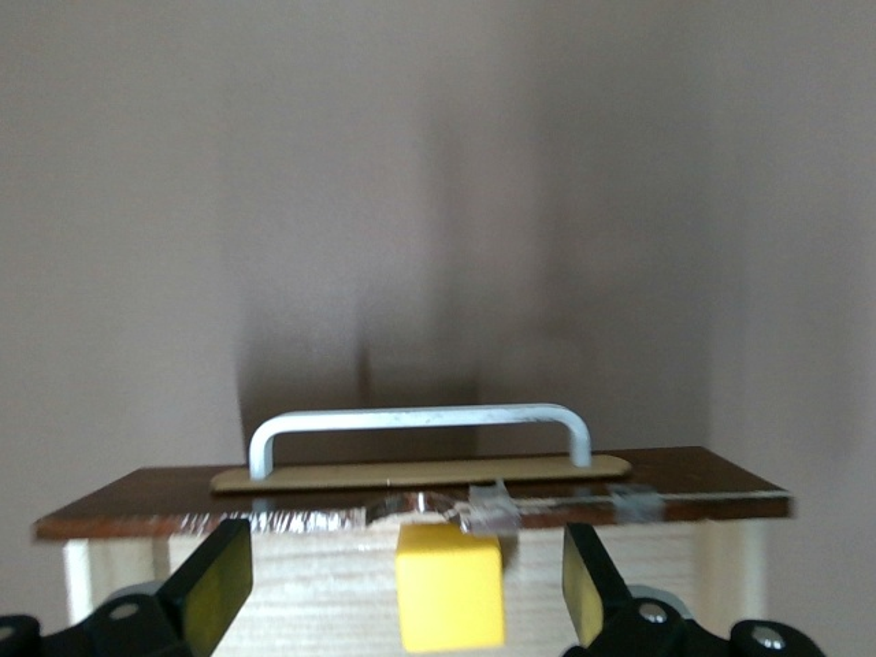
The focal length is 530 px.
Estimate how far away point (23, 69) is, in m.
0.37
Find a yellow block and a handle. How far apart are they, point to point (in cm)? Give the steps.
Yellow block: pixel (448, 568), depth ≈ 24.9 cm
Handle: pixel (512, 414), depth ≈ 26.4 cm
Difference in the image plane ≈ 7.8 cm
Depth difference = 26.4 − 24.9 = 1.5 cm
Total distance = √(difference in the image plane² + depth difference²) = √(7.8² + 1.5²) = 7.9 cm
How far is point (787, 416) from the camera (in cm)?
40.8
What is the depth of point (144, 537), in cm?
22.9
